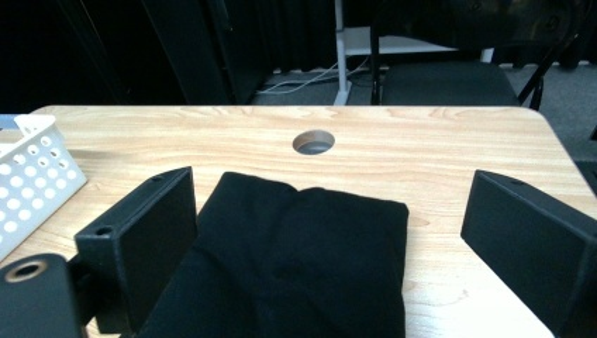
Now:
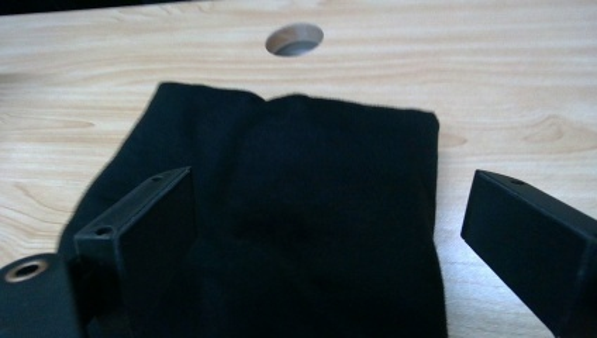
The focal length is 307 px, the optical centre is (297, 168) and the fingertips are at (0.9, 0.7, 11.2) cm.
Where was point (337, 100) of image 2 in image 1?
[343, 192]
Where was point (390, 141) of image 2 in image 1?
[375, 221]
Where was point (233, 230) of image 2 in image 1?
[275, 271]
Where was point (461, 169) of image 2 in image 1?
[423, 242]
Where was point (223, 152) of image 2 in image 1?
[270, 222]
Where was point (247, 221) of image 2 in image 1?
[284, 267]
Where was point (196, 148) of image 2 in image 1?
[253, 219]
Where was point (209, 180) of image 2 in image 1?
[260, 240]
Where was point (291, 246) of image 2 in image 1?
[312, 282]
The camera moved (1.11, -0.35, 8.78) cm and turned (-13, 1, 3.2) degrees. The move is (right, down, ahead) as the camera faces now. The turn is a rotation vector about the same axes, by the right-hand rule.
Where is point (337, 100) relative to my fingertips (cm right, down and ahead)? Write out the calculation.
Match in image 1: (343, 192)
Lens distortion: small
With the camera's turn undone = (343, 192) rotated by (13, -1, -3.2) degrees = (337, 120)
Parallax in y = 120 − 100 = 20 px
Pixels from centre = 120 − 168 = -48 px
Depth = (focal length × move down − pixels from centre × move ahead) ÷ parallax = (307 × (-0.35) − (-48) × 8.78) ÷ 20 = (-107.45 − (-421.44)) ÷ 20 = 313.99 ÷ 20 = 15.7 cm
Right of the camera = (x − centre x) × depth ÷ focal length = (337 − 297) × 15.7 ÷ 307 = 2.0 cm
Down from the camera = (y − centre y) × depth ÷ focal length = (100 − 168) × 15.7 ÷ 307 = -3.5 cm
From the fingertips = (right, down, depth) − fingertips = (2.0, -3.5, 15.7) − (0.9, 0.7, 11.2) = (1.1, -4.2, 4.5) cm
Between the fingers? no
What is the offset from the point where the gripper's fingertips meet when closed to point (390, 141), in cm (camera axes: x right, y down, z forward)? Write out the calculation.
Match in image 1: (375, 221)
Lens distortion: small
With the camera's turn undone = (375, 221) rotated by (13, -1, -3.2) degrees = (369, 147)
Parallax in x = 369 − 390 = -21 px
Pixels from centre = 369 − 297 = 72 px
Depth = (focal length × move right − pixels from centre × move ahead) ÷ parallax = (307 × 1.11 − 72 × 8.78) ÷ (-21) = (340.77 − 632.16) ÷ (-21) = -291.39 ÷ (-21) = 13.9 cm
Right of the camera = (x − centre x) × depth ÷ focal length = (390 − 297) × 13.9 ÷ 307 = 4.2 cm
Down from the camera = (y − centre y) × depth ÷ focal length = (141 − 168) × 13.9 ÷ 307 = -1.2 cm
From the fingertips = (right, down, depth) − fingertips = (4.2, -1.2, 13.9) − (0.9, 0.7, 11.2) = (3.3, -1.9, 2.7) cm
Between the fingers? no
